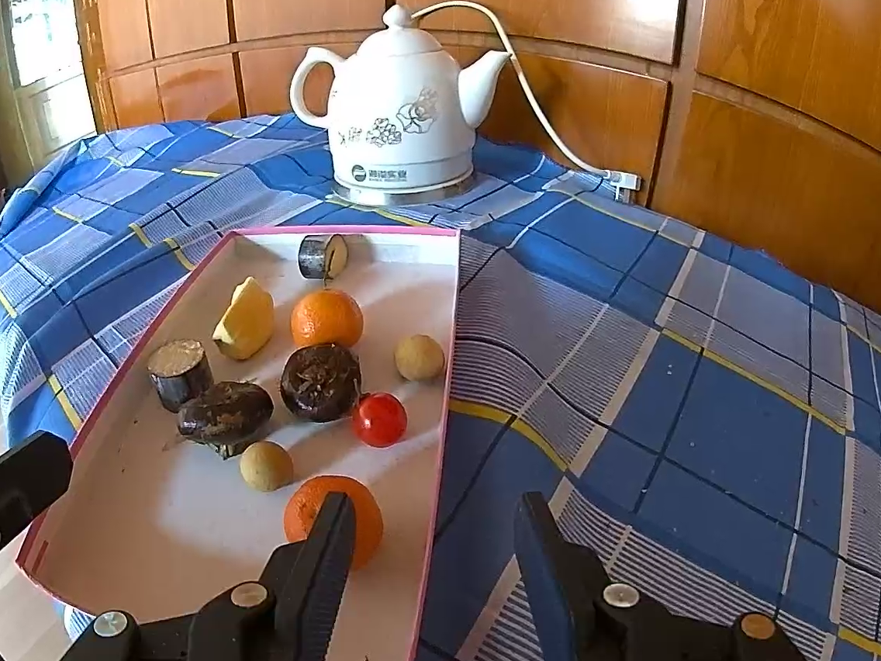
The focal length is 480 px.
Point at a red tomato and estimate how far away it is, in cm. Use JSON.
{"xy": [381, 417], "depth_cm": 22.1}
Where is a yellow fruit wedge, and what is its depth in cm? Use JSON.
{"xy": [247, 323], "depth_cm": 26.8}
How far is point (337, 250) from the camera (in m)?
0.334
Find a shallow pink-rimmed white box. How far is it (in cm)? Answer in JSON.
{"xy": [157, 526], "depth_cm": 19.5}
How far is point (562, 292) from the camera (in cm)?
33.5
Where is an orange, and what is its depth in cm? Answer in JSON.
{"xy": [325, 316], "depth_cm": 25.6}
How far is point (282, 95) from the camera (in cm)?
69.9
